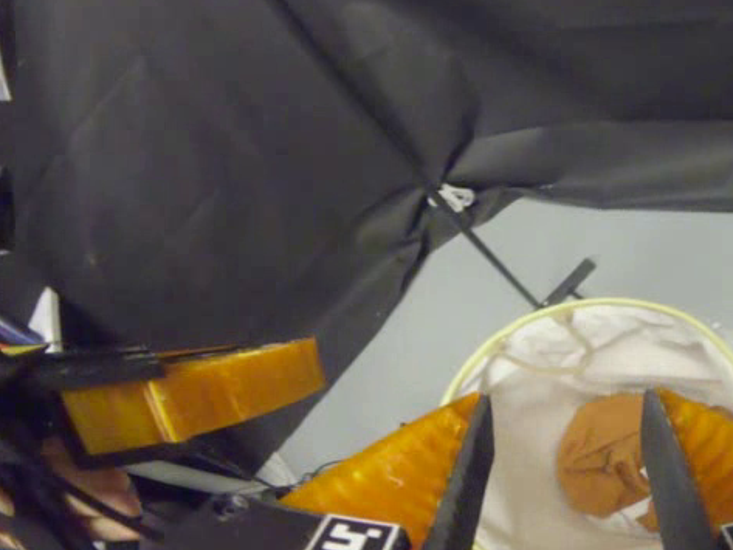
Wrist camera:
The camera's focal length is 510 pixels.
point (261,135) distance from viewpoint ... 96.8 centimeters
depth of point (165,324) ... 129.0 centimeters
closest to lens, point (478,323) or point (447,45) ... Point (447,45)
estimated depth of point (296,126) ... 91.9 centimeters
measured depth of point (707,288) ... 77.3 centimeters
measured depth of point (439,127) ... 98.8 centimeters
